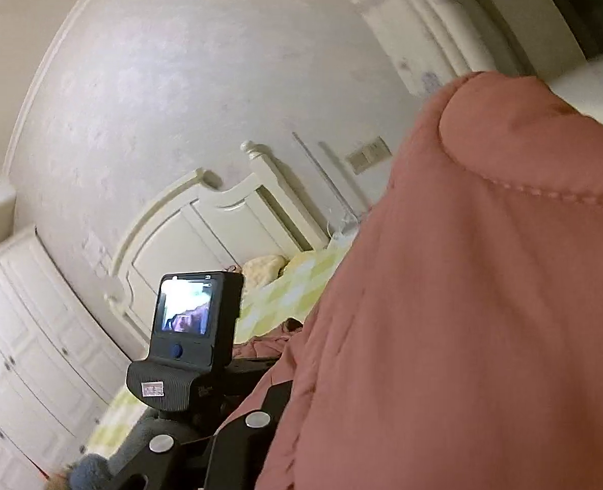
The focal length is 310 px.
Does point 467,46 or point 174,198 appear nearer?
point 467,46

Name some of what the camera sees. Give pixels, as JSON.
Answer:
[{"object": "jacket", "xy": [519, 356]}]

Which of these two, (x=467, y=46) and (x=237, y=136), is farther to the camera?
(x=237, y=136)

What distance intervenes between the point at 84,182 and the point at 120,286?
0.730m

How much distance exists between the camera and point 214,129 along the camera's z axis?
4.540 feet

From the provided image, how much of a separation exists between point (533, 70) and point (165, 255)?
1.818 metres

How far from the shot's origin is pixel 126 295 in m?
1.860

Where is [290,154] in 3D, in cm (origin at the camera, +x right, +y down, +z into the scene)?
(-5.7, -40.0, 135.4)

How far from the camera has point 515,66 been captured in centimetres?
58.8

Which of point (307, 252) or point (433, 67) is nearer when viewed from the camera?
point (433, 67)

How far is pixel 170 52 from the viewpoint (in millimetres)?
1269

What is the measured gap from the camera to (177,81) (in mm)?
1324

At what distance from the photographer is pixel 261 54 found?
1.208 meters

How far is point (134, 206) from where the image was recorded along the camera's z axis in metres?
1.640

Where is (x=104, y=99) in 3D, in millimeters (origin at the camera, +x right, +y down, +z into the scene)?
(-1153, -866, 1423)

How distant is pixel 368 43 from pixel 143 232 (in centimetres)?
146.0

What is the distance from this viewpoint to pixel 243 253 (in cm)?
154.5

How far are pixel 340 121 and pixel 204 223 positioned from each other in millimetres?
803
